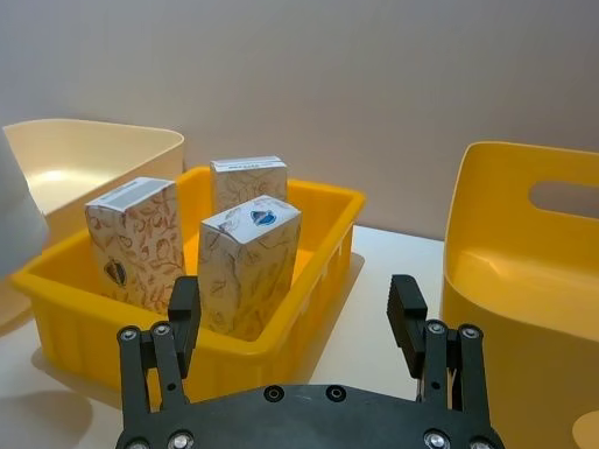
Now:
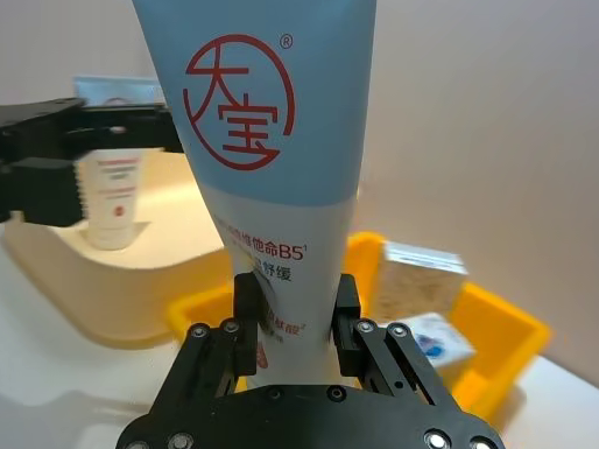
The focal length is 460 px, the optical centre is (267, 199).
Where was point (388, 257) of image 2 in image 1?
[217, 170]
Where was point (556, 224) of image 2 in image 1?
[348, 114]
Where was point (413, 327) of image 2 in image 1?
[247, 208]
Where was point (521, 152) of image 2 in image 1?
[306, 60]
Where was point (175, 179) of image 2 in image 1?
out of view
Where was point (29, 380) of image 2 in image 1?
out of view
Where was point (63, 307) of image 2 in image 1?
out of view
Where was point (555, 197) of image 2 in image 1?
[341, 92]
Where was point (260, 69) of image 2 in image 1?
out of view
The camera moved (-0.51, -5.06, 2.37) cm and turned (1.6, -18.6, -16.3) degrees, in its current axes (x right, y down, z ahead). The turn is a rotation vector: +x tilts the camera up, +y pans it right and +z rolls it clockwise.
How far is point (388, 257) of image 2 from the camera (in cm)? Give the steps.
In image 1: (217, 170)
Lens distortion: small
With the camera's turn undone = (217, 170) rotated by (-1.6, 18.6, 16.3) degrees = (375, 191)
Parallax in y = 191 − 257 = -66 px
Pixels from centre = 191 − 199 = -8 px
Depth = (focal length × move down − pixels from centre × move ahead) ÷ parallax = (460 × (-5.06) − (-8) × 2.37) ÷ (-66) = (-2327.6 − (-18.96)) ÷ (-66) = -2308.64 ÷ (-66) = 35.0 cm
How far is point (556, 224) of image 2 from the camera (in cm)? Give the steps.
In image 1: (348, 114)
Lens distortion: small
With the camera's turn undone = (348, 114) rotated by (-1.6, 18.6, 16.3) degrees = (538, 169)
Parallax in y = 169 − 224 = -55 px
Pixels from centre = 169 − 199 = -30 px
Depth = (focal length × move down − pixels from centre × move ahead) ÷ parallax = (460 × (-5.06) − (-30) × 2.37) ÷ (-55) = (-2327.6 − (-71.1)) ÷ (-55) = -2256.5 ÷ (-55) = 41.0 cm
